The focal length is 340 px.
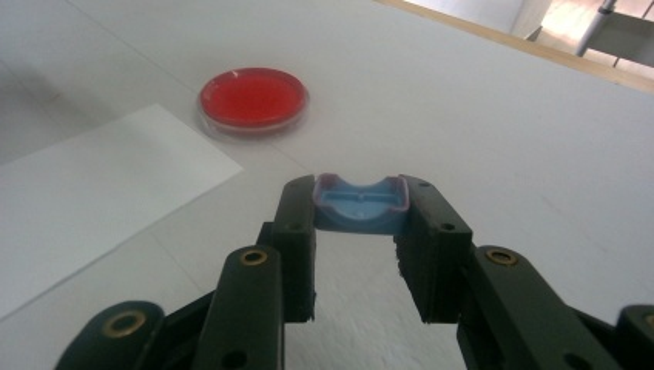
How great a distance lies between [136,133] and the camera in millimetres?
227

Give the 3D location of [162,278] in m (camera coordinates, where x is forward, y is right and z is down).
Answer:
(0.156, -0.076, 0.044)

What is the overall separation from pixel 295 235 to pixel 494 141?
0.221 m

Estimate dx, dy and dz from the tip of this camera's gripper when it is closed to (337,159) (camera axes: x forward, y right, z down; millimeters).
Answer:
(108, -2, -23)

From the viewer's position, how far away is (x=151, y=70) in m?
0.288

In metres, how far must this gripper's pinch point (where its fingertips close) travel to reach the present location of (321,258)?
0.065

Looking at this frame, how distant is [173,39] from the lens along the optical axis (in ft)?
1.084

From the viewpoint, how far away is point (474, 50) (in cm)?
35.3

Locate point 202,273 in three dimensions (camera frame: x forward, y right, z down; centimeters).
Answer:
(15.8, -5.9, 4.2)

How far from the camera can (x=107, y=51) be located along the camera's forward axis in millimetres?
306

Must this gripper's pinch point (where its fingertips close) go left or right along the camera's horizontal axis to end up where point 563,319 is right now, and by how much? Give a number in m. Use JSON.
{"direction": "right", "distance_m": 0.028}

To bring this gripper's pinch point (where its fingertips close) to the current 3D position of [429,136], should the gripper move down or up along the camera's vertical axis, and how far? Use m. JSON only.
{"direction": "up", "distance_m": 0.041}

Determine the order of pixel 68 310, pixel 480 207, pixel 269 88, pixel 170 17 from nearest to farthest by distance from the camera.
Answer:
pixel 68 310
pixel 480 207
pixel 269 88
pixel 170 17

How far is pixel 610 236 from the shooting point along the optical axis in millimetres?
189

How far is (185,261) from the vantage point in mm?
163

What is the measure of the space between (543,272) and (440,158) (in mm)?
92

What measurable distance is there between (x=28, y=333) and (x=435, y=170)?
0.724 ft

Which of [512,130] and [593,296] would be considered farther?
[512,130]

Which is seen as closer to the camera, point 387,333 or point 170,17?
point 387,333

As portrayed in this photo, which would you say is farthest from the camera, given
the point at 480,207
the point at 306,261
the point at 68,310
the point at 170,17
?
the point at 170,17

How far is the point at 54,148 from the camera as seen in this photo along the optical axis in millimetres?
212

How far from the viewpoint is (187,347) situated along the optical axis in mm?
62

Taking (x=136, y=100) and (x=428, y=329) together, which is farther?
(x=136, y=100)

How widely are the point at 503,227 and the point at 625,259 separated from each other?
0.063m

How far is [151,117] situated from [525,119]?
0.285 meters

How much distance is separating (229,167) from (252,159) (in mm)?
15

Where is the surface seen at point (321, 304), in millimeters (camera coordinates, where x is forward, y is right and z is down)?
(152, -2, 54)
